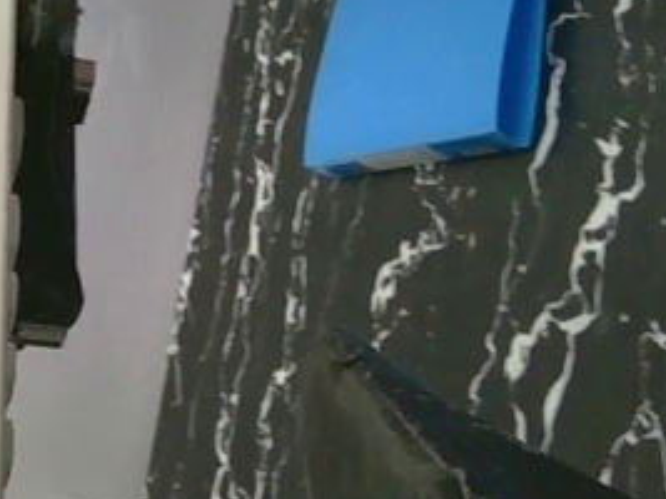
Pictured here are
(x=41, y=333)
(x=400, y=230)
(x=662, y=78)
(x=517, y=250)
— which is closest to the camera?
(x=41, y=333)

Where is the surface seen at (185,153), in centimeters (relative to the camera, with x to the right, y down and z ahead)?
(-11.0, -7.1, 79.6)

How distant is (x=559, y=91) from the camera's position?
0.488 m

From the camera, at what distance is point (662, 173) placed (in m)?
0.435

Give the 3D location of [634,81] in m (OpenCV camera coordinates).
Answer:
(0.116, -0.067, 0.453)

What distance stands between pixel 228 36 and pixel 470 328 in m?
0.361

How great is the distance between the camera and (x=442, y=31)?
1.761 feet

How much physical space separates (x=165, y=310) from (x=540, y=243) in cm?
37.9

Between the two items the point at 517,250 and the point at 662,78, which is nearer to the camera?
the point at 662,78

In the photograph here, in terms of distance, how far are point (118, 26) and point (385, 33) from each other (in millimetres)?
262

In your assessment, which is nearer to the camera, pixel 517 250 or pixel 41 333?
pixel 41 333

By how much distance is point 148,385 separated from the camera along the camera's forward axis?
794 mm

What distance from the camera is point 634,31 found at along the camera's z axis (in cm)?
45.8

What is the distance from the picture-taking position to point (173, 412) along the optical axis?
75.8 centimetres

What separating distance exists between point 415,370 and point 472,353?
4.3cm

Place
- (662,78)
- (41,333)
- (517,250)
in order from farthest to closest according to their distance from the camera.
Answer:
(517,250), (662,78), (41,333)

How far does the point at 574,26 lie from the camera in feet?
1.596

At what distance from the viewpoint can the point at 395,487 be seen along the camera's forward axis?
10.6 cm

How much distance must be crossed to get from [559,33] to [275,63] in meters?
0.259

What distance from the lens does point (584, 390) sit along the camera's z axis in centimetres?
44.9

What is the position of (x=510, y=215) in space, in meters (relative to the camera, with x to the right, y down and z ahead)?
(0.075, -0.015, 0.502)

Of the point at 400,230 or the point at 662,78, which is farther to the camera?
the point at 400,230

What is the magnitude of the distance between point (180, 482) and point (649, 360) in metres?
0.392
